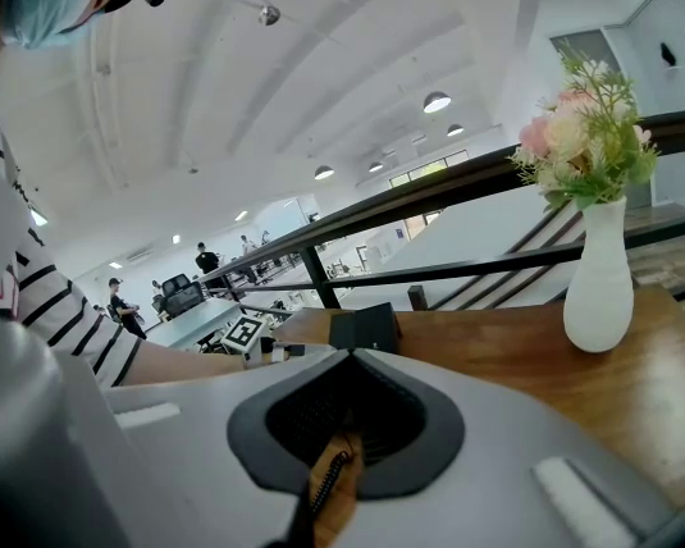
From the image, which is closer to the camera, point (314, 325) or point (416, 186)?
point (416, 186)

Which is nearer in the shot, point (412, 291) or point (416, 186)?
point (416, 186)

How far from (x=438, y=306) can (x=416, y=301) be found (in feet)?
0.885

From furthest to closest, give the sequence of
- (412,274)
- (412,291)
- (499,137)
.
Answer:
(499,137) > (412,291) > (412,274)

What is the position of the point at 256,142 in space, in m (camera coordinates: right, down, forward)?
(-2.327, -3.433, 4.277)

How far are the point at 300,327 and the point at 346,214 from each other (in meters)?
0.448

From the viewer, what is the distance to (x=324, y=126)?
14.564ft

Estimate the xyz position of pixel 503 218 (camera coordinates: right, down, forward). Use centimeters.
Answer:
(151.3, -50.2, 143.6)

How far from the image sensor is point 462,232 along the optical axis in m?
1.692

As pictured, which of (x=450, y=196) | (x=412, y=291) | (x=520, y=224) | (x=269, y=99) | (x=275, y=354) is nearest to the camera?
(x=275, y=354)

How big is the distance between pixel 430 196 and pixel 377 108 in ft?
18.681

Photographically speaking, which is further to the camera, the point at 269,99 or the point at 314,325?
the point at 269,99

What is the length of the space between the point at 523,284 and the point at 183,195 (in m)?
7.082

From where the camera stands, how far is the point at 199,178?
4.288 m

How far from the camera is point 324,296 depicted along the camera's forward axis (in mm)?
847

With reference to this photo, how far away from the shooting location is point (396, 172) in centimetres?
642.8

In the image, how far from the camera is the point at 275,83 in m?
2.632

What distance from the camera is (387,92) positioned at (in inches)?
139.28

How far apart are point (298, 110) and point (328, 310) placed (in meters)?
4.968

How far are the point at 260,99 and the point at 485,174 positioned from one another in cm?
464.6

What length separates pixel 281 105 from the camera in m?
3.270

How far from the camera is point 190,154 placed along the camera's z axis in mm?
3467

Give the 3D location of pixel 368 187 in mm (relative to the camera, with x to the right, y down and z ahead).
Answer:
(929, -3185, 6669)
